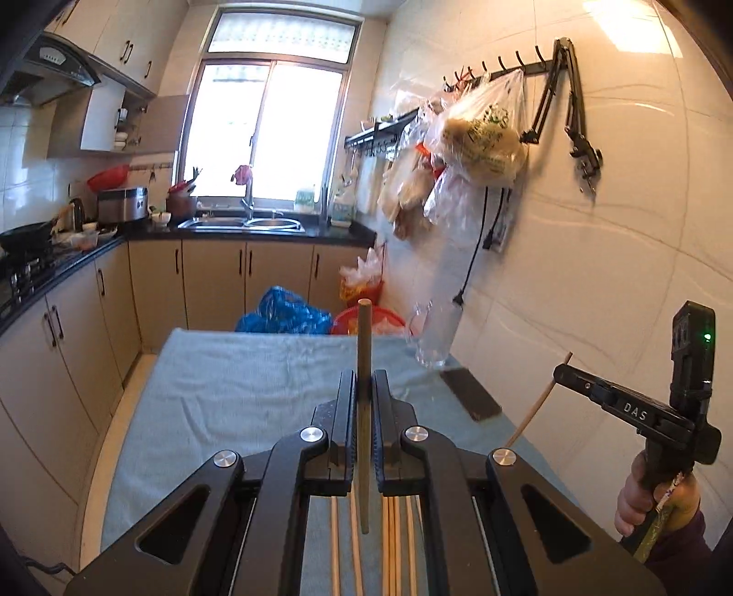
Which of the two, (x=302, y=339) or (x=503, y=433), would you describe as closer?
(x=503, y=433)

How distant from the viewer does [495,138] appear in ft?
1.73

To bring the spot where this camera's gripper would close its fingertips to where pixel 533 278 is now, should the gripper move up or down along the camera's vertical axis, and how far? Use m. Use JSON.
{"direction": "up", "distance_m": 0.100}

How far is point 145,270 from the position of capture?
119.3 cm

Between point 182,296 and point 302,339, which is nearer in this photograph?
point 302,339

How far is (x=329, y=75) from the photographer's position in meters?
1.57

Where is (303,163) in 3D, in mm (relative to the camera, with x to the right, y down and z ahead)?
(-444, -1023, 1822)

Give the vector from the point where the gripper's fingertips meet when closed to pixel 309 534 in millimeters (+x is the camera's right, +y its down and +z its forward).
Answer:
(-65, 237, 118)

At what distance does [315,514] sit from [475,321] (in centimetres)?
68.9

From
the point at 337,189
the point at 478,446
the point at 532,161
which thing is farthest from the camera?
the point at 337,189

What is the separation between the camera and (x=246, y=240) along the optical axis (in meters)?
1.34

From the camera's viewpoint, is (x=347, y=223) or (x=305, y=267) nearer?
(x=305, y=267)

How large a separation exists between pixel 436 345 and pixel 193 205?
5.532ft

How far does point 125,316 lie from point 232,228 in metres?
0.80

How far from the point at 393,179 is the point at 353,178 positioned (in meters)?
0.65

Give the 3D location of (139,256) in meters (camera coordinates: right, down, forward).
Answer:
(-1.218, -0.263, 1.149)

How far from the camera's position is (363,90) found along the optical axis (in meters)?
1.61

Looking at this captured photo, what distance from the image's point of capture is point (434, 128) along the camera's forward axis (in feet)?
1.98

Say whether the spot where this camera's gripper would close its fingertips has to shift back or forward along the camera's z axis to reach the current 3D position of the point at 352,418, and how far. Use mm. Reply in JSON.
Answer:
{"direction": "back", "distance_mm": 42}

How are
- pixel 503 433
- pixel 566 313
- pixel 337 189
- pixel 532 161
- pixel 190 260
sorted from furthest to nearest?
pixel 337 189, pixel 190 260, pixel 532 161, pixel 566 313, pixel 503 433

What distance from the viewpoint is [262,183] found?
1.78m

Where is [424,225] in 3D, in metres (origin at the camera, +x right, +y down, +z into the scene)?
(0.235, -0.310, 1.050)

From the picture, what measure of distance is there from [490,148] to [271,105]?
68.70 inches

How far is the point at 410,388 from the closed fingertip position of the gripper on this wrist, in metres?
0.46

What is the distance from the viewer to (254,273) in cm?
142.5

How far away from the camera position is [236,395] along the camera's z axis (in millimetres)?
439

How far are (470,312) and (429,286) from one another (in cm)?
25.1
